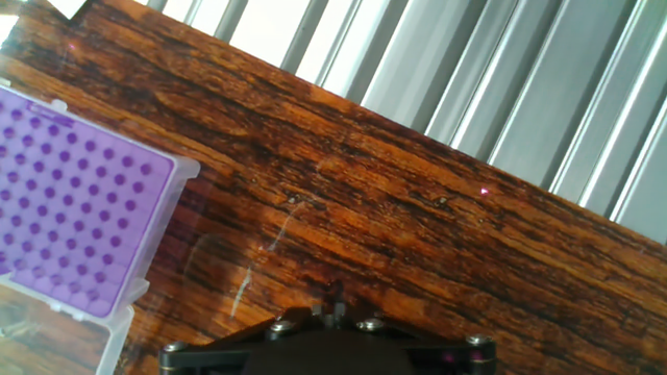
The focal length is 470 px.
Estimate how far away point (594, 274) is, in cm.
26.7
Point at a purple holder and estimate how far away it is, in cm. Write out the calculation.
Pixel: (87, 182)
Edge pixels: (29, 290), (96, 126)
Size in the image = √((96 - 29)² + (290 - 126)²) = 177 px
True size ≈ 8.1 cm
Depth = focal length × true size / size in the image = 470 × 8.1 / 177 = 21.5 cm
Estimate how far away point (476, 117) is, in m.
0.265
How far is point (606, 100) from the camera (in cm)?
26.6
